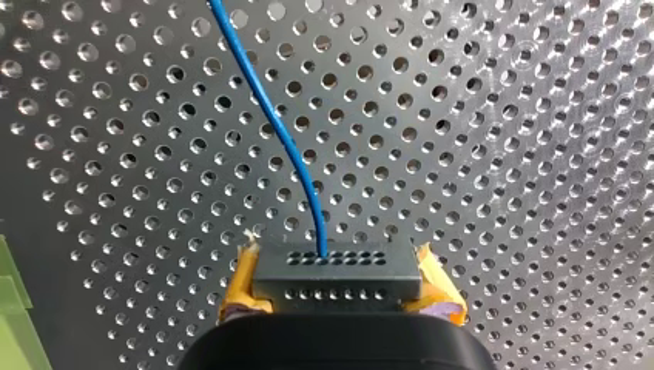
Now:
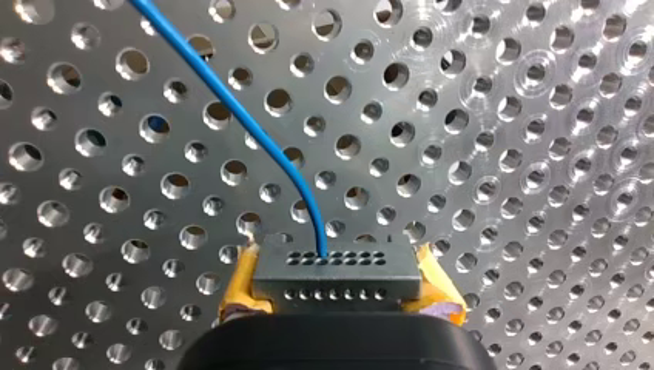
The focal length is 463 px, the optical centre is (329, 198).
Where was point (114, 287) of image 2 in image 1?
[261, 186]
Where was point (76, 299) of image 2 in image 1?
[239, 193]
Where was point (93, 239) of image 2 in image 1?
[252, 155]
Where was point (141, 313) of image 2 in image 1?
[275, 204]
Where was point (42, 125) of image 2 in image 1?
[233, 85]
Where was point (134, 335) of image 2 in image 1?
[270, 219]
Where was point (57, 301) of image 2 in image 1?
[228, 193]
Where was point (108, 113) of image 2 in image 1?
[269, 78]
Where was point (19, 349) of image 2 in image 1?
[202, 224]
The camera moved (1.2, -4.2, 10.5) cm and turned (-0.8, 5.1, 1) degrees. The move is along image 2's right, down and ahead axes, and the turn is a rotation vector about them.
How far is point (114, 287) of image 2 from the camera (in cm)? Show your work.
Match in image 1: (261, 186)
Lens distortion: small
Without the rotation = (261, 186) rotated by (0.8, -5.1, -1) degrees = (218, 181)
Disparity in y = 181 - 287 = -106 px
Pixels from centre = 181 - 198 = -17 px
Depth = (focal length * move down - pixels from centre * move ahead) / disparity = (463 * (-4.2) - (-17) * 10.5) / (-106) = (-1944.6 - (-178.5)) / (-106) = -1766.1 / (-106) = 16.7 cm
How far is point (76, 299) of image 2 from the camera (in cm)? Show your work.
Match in image 1: (239, 193)
Lens distortion: small
Without the rotation = (239, 193) rotated by (0.8, -5.1, -1) degrees = (195, 188)
Disparity in x = 195 - 76 = 119 px
Pixels from centre = 195 - 329 = -134 px
Depth = (focal length * move right - pixels from centre * move ahead) / disparity = (463 * 1.2 - (-134) * 10.5) / 119 = (555.6 - (-1407)) / 119 = 1962.6 / 119 = 16.5 cm
